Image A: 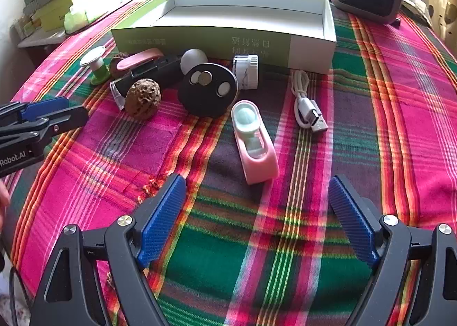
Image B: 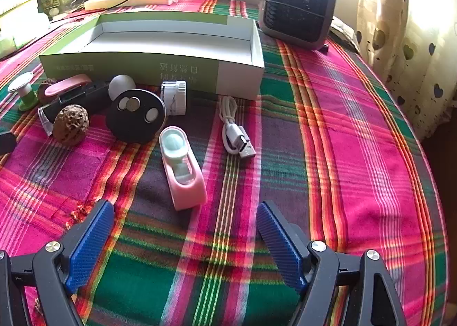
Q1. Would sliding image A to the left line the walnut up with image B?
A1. yes

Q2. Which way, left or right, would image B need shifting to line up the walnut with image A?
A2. right

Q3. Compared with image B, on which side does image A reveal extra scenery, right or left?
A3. left

